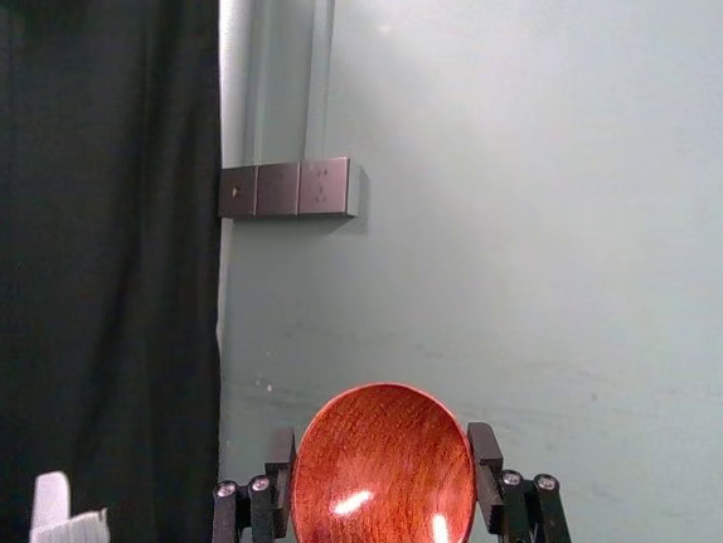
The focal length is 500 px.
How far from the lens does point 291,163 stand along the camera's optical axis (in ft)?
2.569

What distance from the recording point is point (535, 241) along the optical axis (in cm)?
65.1

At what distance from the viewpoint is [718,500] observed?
56.0 centimetres

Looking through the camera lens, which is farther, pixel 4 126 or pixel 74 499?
pixel 74 499

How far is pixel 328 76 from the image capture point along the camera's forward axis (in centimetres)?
79.9

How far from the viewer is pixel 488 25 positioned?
2.232 ft

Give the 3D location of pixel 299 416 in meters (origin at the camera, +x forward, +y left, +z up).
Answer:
(0.818, 0.103, -0.238)

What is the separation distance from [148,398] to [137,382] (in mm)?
34

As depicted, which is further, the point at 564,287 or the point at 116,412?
the point at 116,412

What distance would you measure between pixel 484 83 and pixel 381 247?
0.895 feet

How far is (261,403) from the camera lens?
0.855 metres

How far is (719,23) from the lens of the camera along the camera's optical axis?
0.562 m

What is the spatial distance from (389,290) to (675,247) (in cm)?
36.6

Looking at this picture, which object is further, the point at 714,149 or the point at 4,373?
the point at 4,373

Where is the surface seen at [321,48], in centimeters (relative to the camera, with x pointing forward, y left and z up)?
(80.5, 6.5, 36.8)

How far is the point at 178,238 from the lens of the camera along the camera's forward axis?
2.741 feet

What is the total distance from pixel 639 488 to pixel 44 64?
3.212 ft

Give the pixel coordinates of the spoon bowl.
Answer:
(384, 468)
